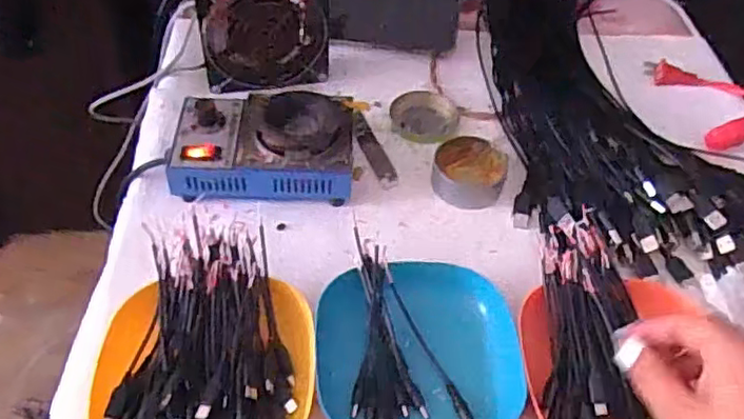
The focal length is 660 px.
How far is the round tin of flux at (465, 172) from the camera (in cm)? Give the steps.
Endpoints: (431, 172), (507, 172)
Actual span ≈ 6.7 cm
Span in pixels = 507 − 431 = 76 px
Depth = focal length × actual span ÷ span in pixels = 660 × 6.7 ÷ 76 = 58.2 cm
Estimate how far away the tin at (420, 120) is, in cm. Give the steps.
Endpoints: (390, 116), (460, 116)
Actual span ≈ 6.8 cm
Span in pixels = 460 − 390 = 70 px
Depth = focal length × actual span ÷ span in pixels = 660 × 6.8 ÷ 70 = 64.1 cm
